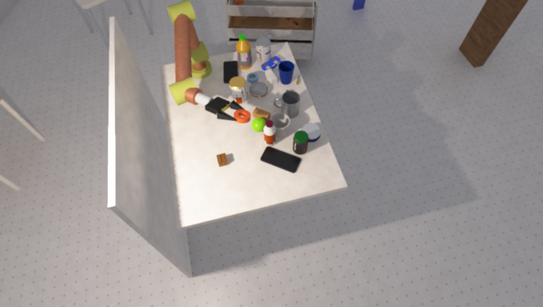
range the box at [271, 63] to the jar at [300, 142] = 0.54 m
range the surface at [306, 79] to the surface at [159, 157] = 1.37 m
range the surface at [317, 91] to the surface at [500, 7] = 1.35 m
range the surface at [245, 51] to the surface at [365, 123] = 1.14 m
the box at [271, 63] distance to camera = 1.66 m
